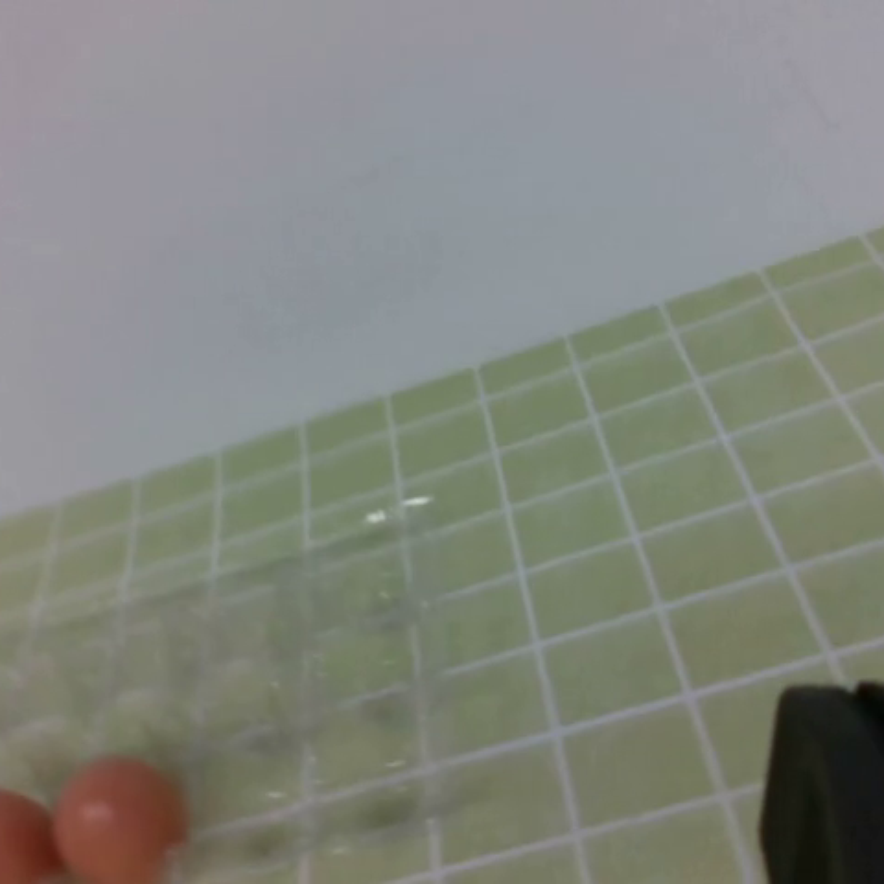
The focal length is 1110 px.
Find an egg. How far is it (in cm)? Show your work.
Location: (122, 814)
Edge pixels: (54, 820), (186, 820)
Apparent size = 186 - 54 = 132 px
True size ≈ 4.4 cm
Distance = focal length * true size / apparent size = 1110 * 4.4 / 132 = 37.0 cm
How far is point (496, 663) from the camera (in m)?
0.43
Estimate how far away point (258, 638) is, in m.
0.48
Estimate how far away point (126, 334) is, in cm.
55.0
